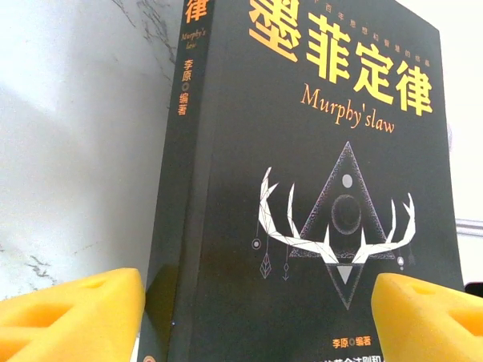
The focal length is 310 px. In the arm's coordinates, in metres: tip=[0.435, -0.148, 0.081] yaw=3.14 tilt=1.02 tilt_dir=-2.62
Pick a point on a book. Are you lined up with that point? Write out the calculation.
Book: pixel (320, 201)
Spot straight below the gripper: (249, 286)
Error right in the image ≈ 0.037 m
Error up in the image ≈ 0.025 m
Image right, in the arm's axes = (cos(yaw), sin(yaw)) = (cos(3.14), sin(3.14)) = (-1.000, 0.002)
Image up, in the arm's axes = (-sin(yaw), cos(yaw)) = (-0.002, -1.000)
Move = error right × image right + error up × image up = 0.037 × (-1.000, 0.002) + 0.025 × (-0.002, -1.000) = (-0.037, -0.025) m
Goal = tip + move = (0.435, -0.148) + (-0.037, -0.025) = (0.398, -0.173) m
Length of the move = √((-0.037)² + (-0.025)²) = 0.045 m
Lined up (within 0.02 m)? 0.045 ≥ 0.02, so no
